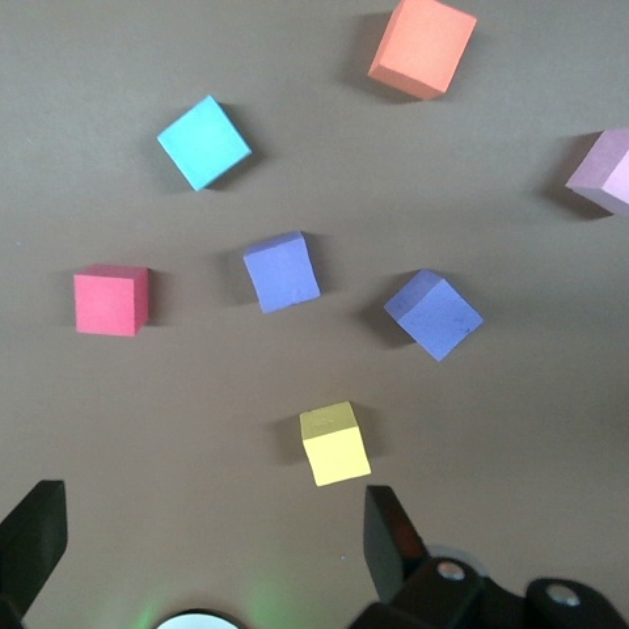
Q: Suppose the picture is reflected across a vertical line. Would the yellow block at (332, 439) then sit to the left or right of the orange block at (429, 33)?
[A] left
[B] right
A: B
Q: When passing the orange block at (429, 33) over to the light blue block at (277, 262), does the object travel rightward in the photo?
[A] no
[B] yes
A: A
Q: If a waterline drawn on the image rose steadily from its bottom edge, which of the yellow block at (332, 439) or the light blue block at (277, 262) would it reach last?
[A] the yellow block
[B] the light blue block
A: B
